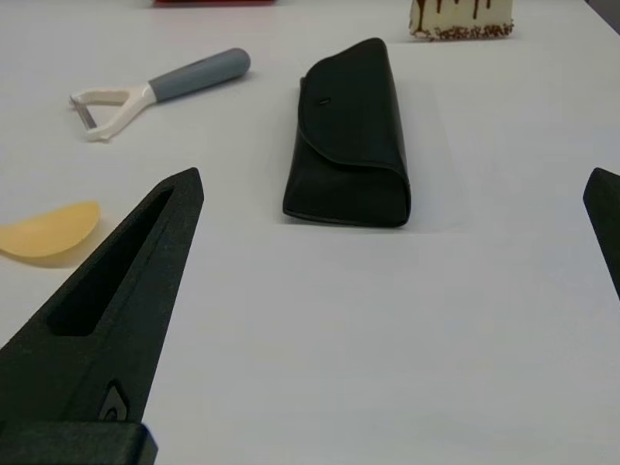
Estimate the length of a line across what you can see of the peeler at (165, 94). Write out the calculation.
Real span: about 13.1 cm
Edge pixels: (81, 119), (245, 72)
Apparent span = sqrt((245 - 81)^2 + (119 - 72)^2) = 171 px
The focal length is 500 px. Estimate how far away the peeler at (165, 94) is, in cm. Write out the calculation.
Distance from the camera = focal length * real span / apparent span = 500 * 13.1 / 171 = 38.3 cm
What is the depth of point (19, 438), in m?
0.06
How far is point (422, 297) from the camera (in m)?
0.23
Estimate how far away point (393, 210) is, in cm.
26.9
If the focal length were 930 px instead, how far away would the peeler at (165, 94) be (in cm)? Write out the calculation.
Distance from the camera = focal length * real span / apparent span = 930 * 13.1 / 171 = 71.2 cm
